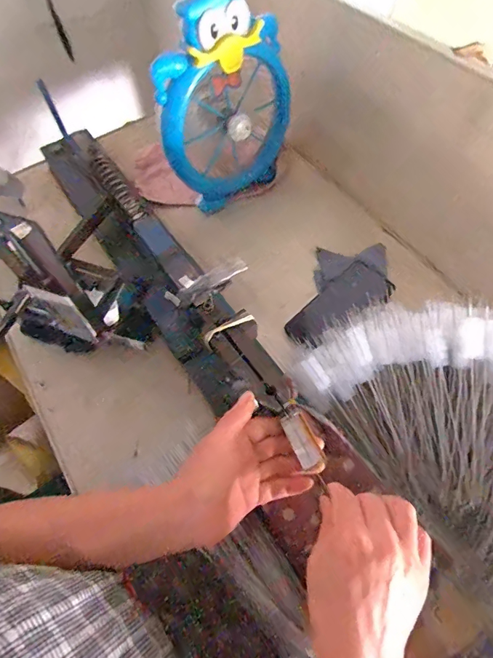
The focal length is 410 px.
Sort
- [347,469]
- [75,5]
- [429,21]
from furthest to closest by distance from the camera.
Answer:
[429,21] → [75,5] → [347,469]

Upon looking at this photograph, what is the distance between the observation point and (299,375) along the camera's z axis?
0.498 metres

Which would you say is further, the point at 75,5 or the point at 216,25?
the point at 75,5

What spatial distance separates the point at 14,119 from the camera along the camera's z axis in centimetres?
120.3

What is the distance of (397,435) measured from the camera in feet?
1.544

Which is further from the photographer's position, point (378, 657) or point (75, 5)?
point (75, 5)

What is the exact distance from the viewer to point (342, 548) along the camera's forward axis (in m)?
0.280

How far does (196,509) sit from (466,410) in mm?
307

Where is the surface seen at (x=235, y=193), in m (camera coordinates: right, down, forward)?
(-0.019, -0.249, 0.747)

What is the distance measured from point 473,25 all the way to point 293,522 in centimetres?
216.6

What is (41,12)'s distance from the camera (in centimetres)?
103.5

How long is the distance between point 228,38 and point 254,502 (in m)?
0.571

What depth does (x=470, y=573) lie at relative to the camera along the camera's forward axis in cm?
42.6

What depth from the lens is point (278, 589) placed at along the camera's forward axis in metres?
0.402

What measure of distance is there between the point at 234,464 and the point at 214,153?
0.532 metres

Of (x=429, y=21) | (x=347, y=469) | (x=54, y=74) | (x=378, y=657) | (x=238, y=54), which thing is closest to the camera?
(x=378, y=657)

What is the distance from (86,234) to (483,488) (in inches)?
24.63

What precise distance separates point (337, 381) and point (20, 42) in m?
1.238

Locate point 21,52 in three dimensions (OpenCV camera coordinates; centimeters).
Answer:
(-60.9, -74.7, 110.1)

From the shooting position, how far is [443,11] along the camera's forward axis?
63.99 inches

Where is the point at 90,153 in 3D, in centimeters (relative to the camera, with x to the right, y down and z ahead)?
(-31.5, -35.3, 82.2)

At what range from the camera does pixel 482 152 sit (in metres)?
0.575

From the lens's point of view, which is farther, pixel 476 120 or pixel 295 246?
pixel 295 246
